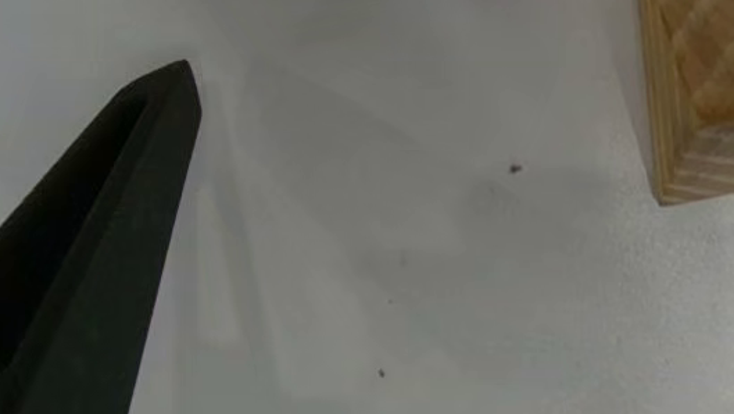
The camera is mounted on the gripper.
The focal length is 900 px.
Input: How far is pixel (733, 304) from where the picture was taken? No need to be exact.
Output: 16 centimetres.
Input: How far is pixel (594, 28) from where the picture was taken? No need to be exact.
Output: 13 centimetres.
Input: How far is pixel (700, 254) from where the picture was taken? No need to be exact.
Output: 15 centimetres.
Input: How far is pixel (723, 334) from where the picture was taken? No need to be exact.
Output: 16 centimetres.
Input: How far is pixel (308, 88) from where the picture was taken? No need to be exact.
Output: 14 centimetres.
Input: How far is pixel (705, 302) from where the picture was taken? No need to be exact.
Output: 15 centimetres.
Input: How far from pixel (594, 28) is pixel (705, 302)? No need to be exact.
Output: 6 centimetres.
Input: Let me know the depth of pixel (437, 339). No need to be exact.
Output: 16 centimetres.
